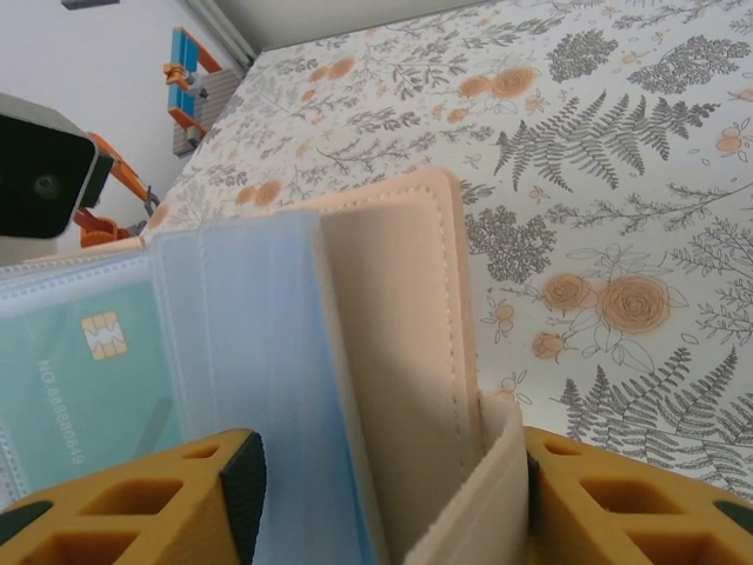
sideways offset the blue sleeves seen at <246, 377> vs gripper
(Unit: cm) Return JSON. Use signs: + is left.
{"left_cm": 3.0}

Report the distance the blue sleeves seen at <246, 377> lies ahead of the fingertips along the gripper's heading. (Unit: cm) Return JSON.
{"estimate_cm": 1.6}

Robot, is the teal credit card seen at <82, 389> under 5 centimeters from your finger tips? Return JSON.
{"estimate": false}

